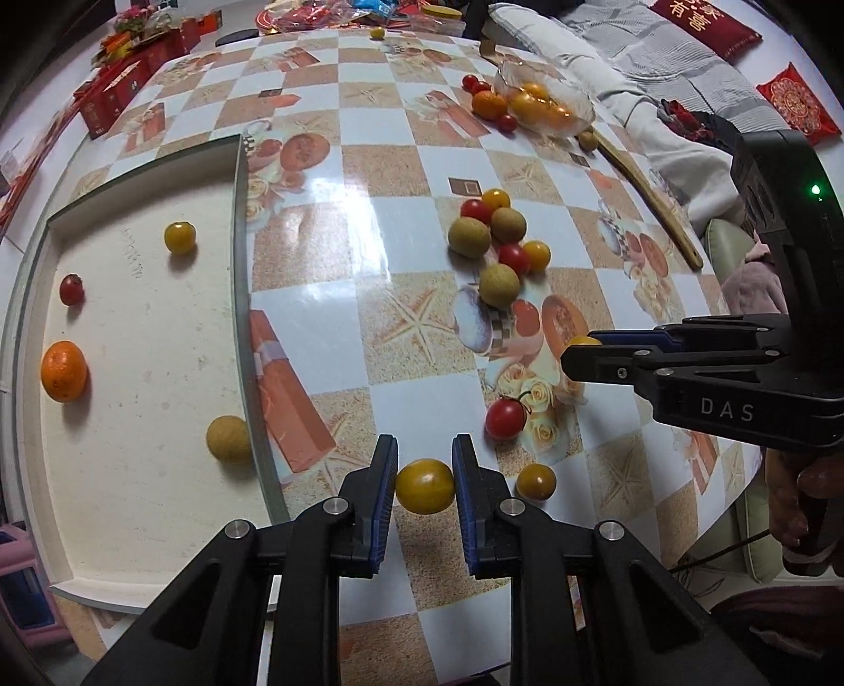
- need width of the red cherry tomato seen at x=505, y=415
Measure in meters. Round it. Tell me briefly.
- roughly 0.02 m
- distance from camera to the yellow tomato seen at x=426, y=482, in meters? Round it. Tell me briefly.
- About 0.11 m.
